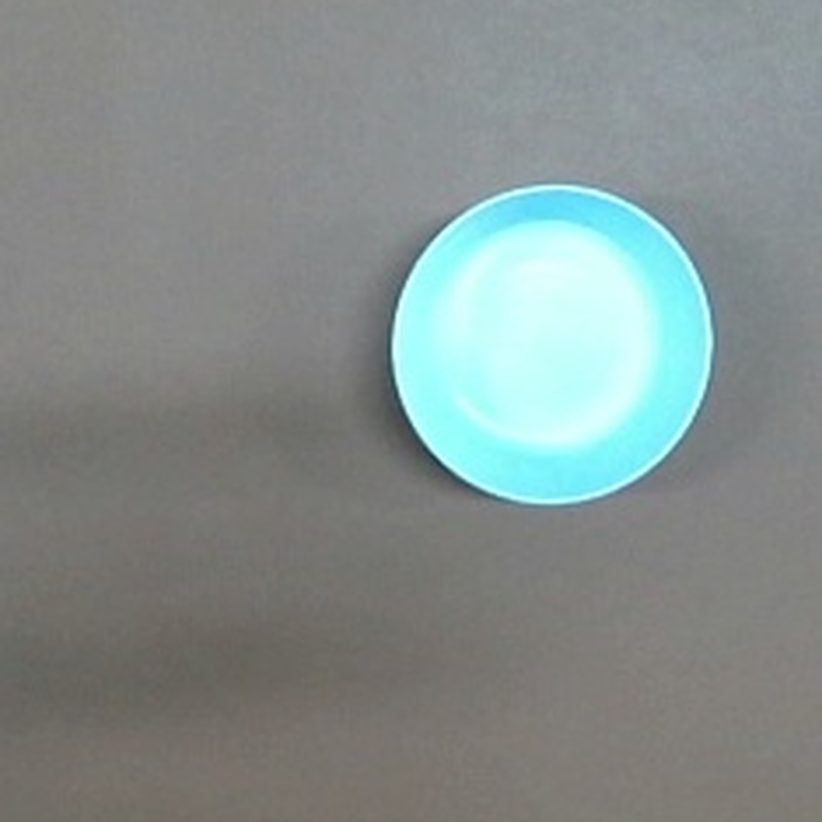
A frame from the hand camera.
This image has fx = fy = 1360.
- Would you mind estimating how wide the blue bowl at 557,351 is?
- Around 0.126 m
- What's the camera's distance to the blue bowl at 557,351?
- Around 0.545 m
